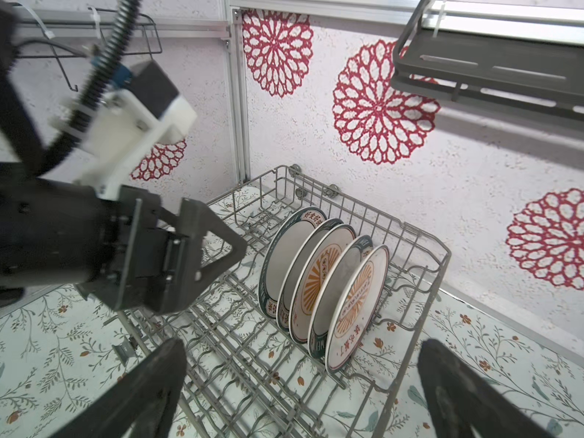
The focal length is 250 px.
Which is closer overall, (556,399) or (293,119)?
(556,399)

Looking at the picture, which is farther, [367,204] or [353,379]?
[367,204]

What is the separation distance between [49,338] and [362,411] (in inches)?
18.82

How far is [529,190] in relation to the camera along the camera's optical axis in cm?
37.4

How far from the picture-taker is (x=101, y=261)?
0.149 m

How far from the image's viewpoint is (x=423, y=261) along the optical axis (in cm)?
54.1

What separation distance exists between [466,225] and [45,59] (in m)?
0.757

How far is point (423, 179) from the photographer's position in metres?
0.471

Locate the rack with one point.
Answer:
[444, 254]

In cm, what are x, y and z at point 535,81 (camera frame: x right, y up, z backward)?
(27.9, 14.7, -26.4)

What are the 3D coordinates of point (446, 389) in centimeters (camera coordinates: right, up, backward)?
(4.9, -5.0, -7.7)

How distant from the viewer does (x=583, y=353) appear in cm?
41.7

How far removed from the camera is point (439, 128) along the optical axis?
415mm

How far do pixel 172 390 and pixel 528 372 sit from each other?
0.536 meters

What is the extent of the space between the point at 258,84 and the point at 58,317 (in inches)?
23.24

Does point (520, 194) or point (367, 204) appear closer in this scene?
point (520, 194)

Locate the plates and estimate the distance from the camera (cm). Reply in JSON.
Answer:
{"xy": [335, 281], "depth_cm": 30.4}

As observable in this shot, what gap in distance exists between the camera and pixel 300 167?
2.145 ft

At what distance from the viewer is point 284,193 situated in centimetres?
71.2
